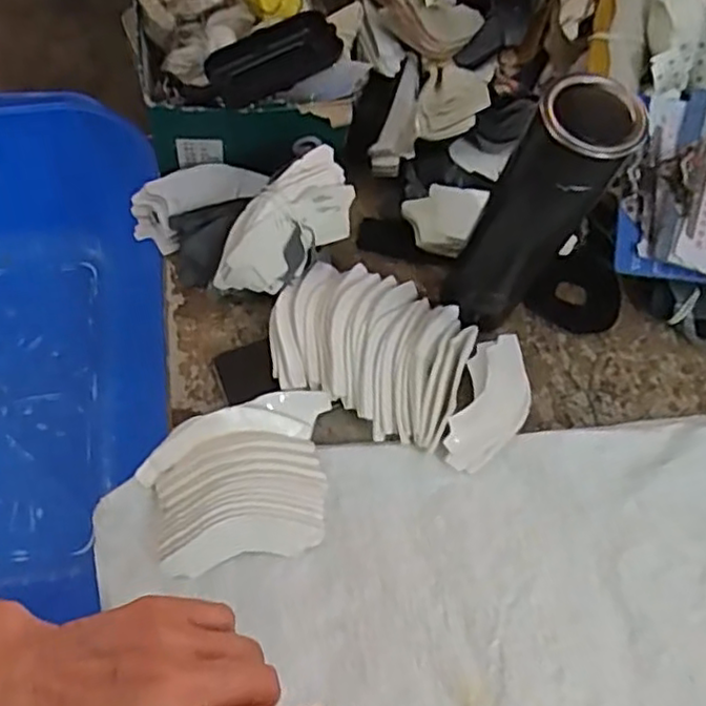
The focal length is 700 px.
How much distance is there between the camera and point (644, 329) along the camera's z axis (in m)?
0.642

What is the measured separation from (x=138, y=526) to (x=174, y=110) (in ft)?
1.108

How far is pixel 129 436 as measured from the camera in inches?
31.24

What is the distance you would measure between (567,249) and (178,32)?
1.290 ft

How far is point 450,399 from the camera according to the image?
1.816 ft

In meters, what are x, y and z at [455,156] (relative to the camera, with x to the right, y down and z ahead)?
(0.092, -0.182, 0.663)

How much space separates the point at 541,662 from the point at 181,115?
0.503 m

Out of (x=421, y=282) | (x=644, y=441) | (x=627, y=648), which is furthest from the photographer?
(x=421, y=282)

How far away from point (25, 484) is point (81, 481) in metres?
0.064

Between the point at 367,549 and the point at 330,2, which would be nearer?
the point at 367,549

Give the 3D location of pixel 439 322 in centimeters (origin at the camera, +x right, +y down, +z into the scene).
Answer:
(6.9, -2.5, 58.2)

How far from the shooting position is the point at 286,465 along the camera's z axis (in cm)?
51.4

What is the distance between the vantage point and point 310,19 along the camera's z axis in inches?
23.05

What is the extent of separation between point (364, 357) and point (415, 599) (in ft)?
0.599

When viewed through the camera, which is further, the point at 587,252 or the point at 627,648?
the point at 587,252

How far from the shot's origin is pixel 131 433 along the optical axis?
792mm

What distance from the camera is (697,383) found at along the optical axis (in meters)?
0.626

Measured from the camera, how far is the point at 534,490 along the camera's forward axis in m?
0.551

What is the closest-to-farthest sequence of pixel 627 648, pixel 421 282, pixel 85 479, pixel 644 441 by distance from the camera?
pixel 627 648
pixel 644 441
pixel 421 282
pixel 85 479

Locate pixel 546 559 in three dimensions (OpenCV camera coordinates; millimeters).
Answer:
(141, 153, 534)

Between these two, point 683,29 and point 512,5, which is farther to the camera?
point 512,5

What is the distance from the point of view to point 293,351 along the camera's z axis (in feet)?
1.804

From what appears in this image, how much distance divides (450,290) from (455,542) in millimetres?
206
